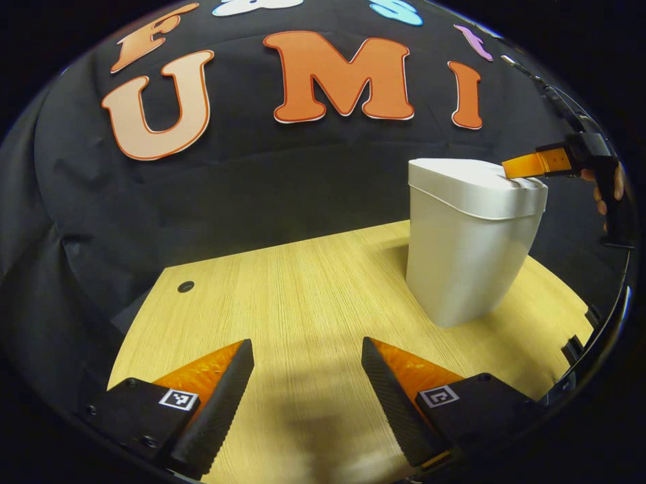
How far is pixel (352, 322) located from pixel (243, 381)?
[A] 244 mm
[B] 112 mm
[A] 244 mm
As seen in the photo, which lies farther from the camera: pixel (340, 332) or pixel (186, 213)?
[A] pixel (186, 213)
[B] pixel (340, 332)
[A] pixel (186, 213)
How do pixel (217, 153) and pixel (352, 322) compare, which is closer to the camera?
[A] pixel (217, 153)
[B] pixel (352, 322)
[B] pixel (352, 322)
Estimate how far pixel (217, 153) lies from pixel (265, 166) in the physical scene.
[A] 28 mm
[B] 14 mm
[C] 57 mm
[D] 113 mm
[D] 113 mm
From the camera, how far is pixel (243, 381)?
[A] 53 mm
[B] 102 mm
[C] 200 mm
[B] 102 mm
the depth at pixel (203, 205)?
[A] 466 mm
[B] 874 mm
[A] 466 mm
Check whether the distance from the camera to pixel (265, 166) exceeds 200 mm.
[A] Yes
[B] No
[A] Yes
